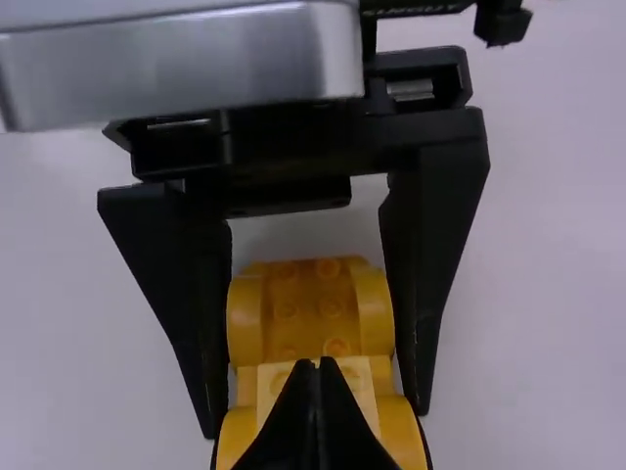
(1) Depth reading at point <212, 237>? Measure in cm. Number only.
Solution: 12.3
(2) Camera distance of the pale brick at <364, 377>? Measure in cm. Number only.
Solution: 10.6
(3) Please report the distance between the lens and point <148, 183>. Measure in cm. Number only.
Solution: 9.8
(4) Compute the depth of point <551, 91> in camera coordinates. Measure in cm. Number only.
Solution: 24.1
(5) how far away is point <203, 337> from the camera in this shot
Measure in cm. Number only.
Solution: 11.3
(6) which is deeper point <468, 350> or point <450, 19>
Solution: point <450, 19>
